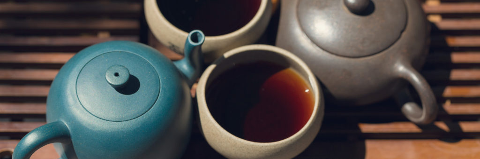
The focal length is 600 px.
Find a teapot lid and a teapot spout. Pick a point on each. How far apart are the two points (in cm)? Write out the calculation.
Teapot lid: at (117, 86), depth ≈ 32.9 cm
Teapot spout: at (192, 57), depth ≈ 36.7 cm
Difference across the image ≈ 4.2 cm
Depth difference = 36.7 − 32.9 = 3.8 cm
Straight-line distance = √(difference across the image² + depth difference²) = √(4.2² + 3.8²) = 5.7 cm
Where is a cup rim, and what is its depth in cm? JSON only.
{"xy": [281, 53], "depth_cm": 37.6}
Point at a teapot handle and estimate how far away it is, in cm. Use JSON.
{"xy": [422, 92], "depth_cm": 36.8}
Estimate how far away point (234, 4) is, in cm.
41.5
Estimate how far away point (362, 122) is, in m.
0.434
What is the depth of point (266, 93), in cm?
40.0
